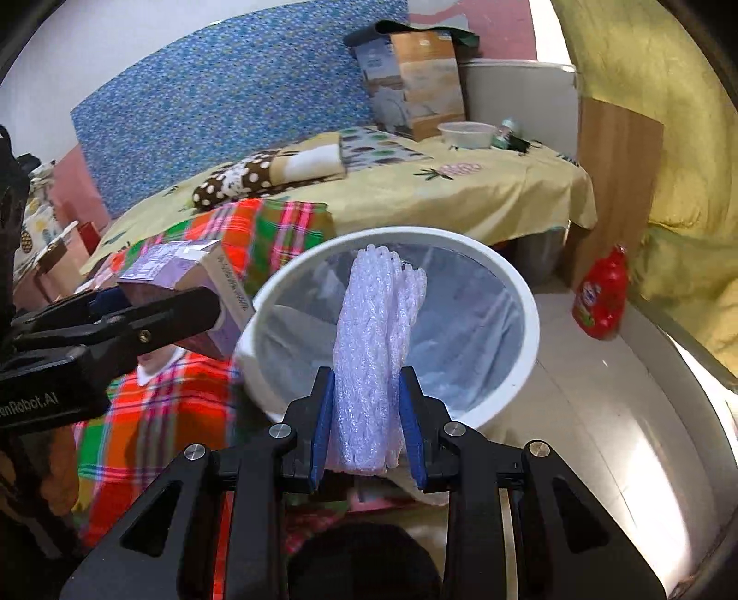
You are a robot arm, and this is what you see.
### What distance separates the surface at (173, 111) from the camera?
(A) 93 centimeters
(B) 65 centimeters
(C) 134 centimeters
A

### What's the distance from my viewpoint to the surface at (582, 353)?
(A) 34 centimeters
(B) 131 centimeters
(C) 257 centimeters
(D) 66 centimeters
D

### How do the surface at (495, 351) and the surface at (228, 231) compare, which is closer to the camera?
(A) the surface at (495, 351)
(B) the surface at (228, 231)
A

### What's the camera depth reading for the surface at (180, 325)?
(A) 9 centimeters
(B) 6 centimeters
A

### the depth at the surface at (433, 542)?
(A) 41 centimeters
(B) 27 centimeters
A

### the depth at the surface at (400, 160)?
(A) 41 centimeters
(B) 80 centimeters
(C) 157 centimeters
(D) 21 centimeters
B

